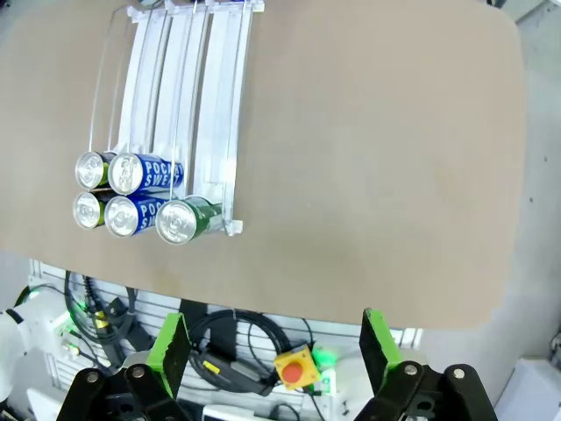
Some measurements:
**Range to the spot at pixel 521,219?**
about 128.5 centimetres

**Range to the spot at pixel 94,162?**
about 37.4 centimetres

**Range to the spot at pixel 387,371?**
about 9.2 centimetres

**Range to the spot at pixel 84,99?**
about 49.1 centimetres

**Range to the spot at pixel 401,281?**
about 47.7 centimetres

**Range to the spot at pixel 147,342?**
about 69.0 centimetres

